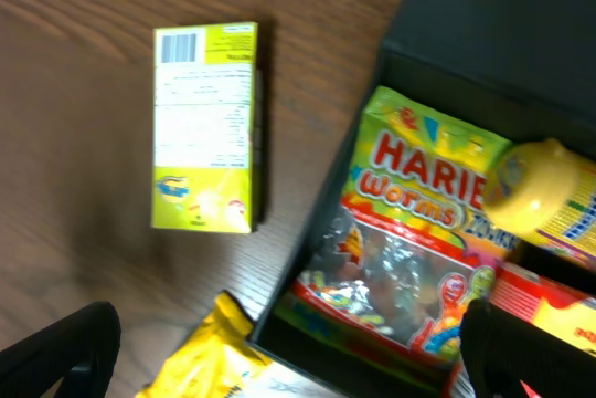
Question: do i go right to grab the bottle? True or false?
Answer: True.

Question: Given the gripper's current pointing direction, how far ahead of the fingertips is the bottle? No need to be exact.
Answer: 95 mm.

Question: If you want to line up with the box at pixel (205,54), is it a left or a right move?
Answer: Left.

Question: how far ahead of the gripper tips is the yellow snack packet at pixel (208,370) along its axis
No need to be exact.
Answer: 115 mm.

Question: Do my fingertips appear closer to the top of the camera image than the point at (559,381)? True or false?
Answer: True.

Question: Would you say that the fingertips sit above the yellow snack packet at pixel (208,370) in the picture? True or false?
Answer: True.

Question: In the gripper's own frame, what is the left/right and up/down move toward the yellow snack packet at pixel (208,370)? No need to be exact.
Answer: 58 mm left, 155 mm down.

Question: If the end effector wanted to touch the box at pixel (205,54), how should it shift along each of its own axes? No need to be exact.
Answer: 56 mm left, 58 mm up, 194 mm forward.

